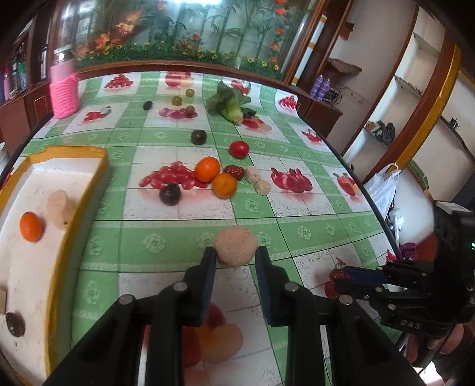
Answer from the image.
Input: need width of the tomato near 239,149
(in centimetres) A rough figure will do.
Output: 3
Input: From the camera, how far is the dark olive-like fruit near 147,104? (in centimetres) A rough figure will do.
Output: 33
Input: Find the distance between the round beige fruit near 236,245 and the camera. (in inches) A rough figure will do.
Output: 5
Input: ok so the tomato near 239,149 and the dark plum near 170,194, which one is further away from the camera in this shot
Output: tomato
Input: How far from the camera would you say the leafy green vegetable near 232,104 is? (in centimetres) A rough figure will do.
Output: 37
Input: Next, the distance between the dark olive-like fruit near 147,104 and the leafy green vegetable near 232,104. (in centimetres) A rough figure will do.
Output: 19
